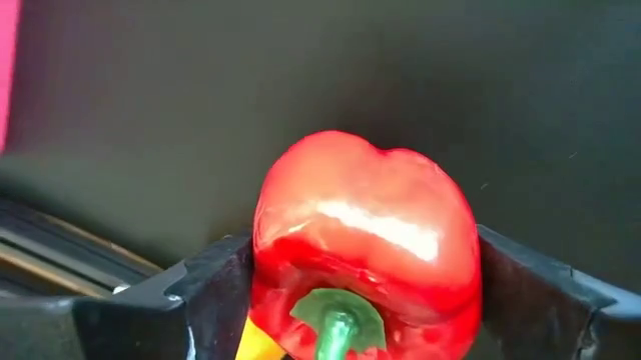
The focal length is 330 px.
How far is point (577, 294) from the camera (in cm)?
6.0
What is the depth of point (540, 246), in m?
0.18
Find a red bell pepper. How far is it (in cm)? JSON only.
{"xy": [366, 251], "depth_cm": 7.6}
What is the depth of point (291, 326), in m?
0.09
